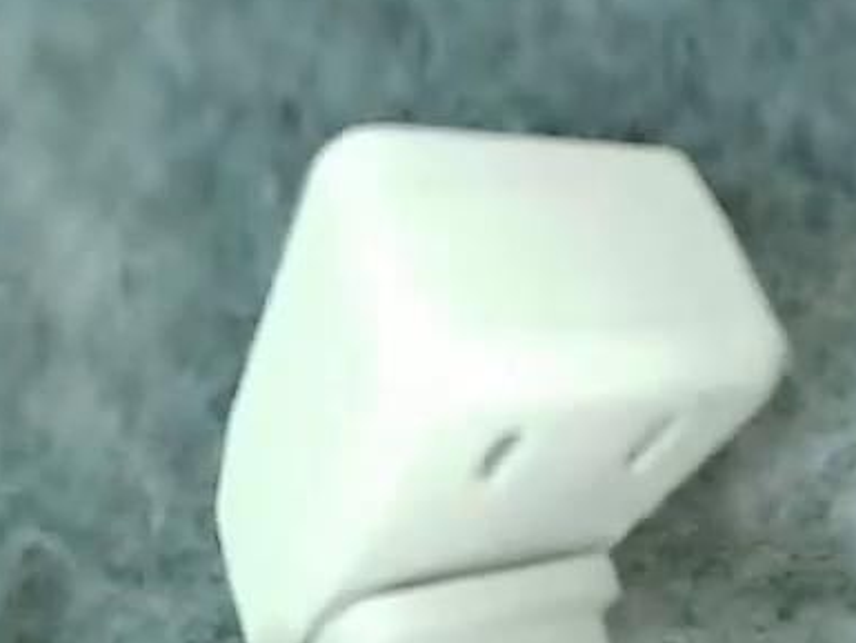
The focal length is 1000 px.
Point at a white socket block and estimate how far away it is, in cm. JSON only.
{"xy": [516, 330], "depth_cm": 7.1}
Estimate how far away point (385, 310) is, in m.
0.069
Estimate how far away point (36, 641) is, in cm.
11.4
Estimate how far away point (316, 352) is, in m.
0.076
